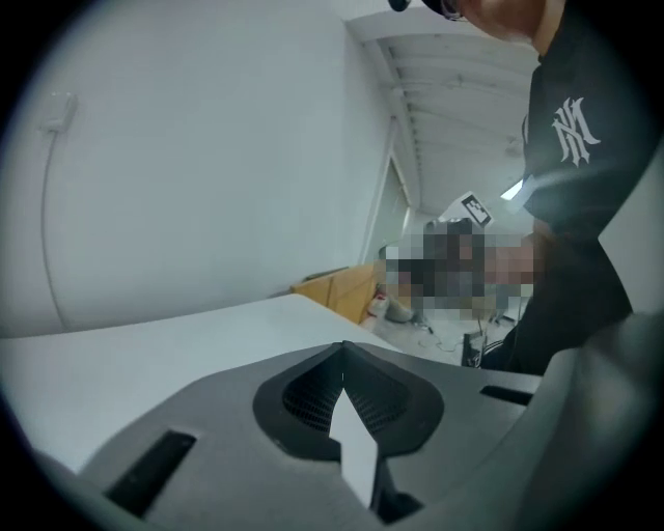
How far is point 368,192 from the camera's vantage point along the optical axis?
156.7 centimetres

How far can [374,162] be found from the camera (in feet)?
4.806
